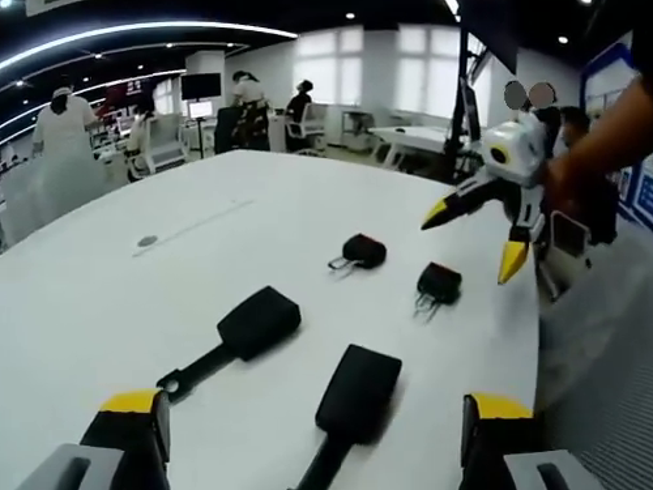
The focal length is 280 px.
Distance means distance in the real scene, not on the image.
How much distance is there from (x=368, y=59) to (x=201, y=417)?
187.78 inches

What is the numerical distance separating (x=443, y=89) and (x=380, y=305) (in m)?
4.141

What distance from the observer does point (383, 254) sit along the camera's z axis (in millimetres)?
376

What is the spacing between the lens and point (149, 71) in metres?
4.429

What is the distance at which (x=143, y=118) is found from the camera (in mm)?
2095

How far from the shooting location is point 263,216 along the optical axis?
518 mm

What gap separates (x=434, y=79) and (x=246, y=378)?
434.8 centimetres

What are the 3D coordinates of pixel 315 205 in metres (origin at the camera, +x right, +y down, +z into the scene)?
(-0.022, -0.080, 0.565)

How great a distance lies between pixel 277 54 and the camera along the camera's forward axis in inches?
175.66

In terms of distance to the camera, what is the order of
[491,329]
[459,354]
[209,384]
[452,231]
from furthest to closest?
[452,231], [491,329], [459,354], [209,384]

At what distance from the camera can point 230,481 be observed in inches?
5.24

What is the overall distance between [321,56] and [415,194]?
4.666 metres

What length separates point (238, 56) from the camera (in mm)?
4904

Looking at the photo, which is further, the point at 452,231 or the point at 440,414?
the point at 452,231

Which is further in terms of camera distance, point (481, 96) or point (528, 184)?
point (481, 96)

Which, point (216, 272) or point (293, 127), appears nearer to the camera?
point (216, 272)

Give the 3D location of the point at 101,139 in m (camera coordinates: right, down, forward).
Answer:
(-3.487, -1.766, 3.050)

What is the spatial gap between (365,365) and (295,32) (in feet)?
18.498

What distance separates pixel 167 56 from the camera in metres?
4.496

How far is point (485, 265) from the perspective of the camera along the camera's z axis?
383 mm

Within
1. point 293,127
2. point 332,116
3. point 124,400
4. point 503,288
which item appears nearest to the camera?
point 124,400

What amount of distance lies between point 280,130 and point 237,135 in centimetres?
124.8

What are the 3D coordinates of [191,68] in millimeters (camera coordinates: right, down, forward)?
(-3007, -4139, 4872)
